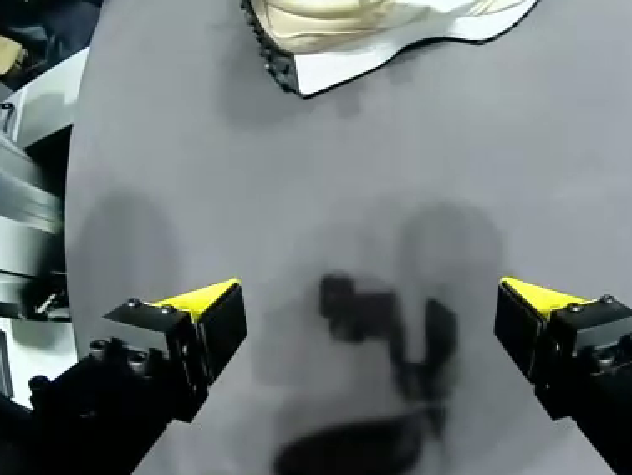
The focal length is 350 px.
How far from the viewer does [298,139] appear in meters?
0.255

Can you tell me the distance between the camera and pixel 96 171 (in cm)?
29.4

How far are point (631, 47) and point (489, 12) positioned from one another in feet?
0.541

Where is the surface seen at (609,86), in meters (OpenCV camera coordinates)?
(0.250, -0.117, 0.204)

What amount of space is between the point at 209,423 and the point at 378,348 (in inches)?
5.70

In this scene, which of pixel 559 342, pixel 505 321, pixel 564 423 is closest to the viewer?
pixel 559 342

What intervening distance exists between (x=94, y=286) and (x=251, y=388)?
0.550ft

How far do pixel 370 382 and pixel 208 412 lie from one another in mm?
126

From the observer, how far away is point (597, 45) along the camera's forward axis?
20.9 cm

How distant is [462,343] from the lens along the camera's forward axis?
0.213 metres

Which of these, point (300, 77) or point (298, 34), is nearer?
point (298, 34)

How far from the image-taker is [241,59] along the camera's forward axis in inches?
10.91

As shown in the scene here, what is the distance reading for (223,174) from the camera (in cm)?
26.3

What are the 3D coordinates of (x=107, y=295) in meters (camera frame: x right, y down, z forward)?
(-0.184, 0.060, 0.273)

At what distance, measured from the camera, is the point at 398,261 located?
22.9 cm

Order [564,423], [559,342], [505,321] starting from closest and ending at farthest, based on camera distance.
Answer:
[559,342] → [505,321] → [564,423]

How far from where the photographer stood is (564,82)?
8.46 inches

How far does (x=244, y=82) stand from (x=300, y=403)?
252 millimetres

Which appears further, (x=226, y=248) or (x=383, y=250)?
(x=226, y=248)

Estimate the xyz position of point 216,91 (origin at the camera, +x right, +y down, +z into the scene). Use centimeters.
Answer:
(-8.9, -12.0, 27.7)

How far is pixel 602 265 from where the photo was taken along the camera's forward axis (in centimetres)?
19.5

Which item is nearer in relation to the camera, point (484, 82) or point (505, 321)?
point (505, 321)

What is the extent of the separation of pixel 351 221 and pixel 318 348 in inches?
3.55
